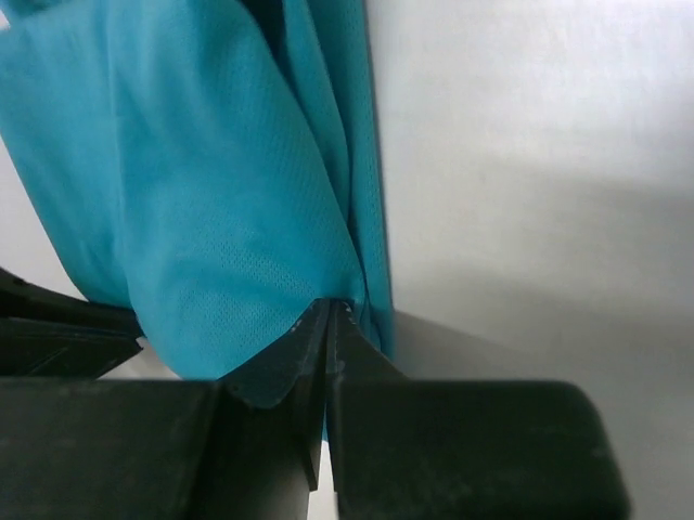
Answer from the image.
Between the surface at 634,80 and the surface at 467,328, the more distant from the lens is the surface at 467,328.
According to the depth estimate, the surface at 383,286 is 0.142 meters from the camera.
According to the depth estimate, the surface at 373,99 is 0.126 meters from the camera.
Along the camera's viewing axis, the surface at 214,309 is 0.180 meters out.
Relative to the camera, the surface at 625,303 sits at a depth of 0.098 meters.
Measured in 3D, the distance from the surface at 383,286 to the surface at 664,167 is 0.081 meters.
